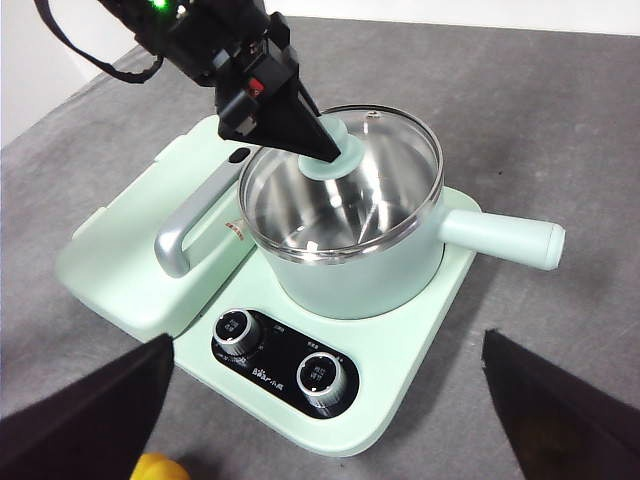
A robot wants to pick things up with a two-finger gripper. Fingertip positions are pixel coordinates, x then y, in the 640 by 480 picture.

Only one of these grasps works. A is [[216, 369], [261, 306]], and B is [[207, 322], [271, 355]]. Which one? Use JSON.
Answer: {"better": "B", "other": "blocked"}

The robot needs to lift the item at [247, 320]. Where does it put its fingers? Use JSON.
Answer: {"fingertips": [[224, 305], [259, 367]]}

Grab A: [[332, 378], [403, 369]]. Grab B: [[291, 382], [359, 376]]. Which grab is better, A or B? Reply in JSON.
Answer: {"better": "B", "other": "finger_hits_object"}

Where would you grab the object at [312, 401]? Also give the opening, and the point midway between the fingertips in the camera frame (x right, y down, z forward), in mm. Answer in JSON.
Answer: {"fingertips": [[286, 382], [364, 378]], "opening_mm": 58, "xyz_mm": [-2, 104, 329]}

